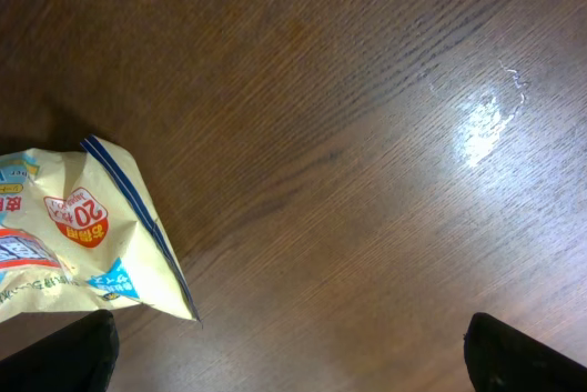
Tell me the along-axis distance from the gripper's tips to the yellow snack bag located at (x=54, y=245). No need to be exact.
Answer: 9 centimetres
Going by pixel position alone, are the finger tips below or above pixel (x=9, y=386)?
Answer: above
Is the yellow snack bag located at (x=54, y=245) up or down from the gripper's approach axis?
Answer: down
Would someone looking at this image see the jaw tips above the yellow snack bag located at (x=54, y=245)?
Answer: no
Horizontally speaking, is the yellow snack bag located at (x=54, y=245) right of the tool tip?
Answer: no
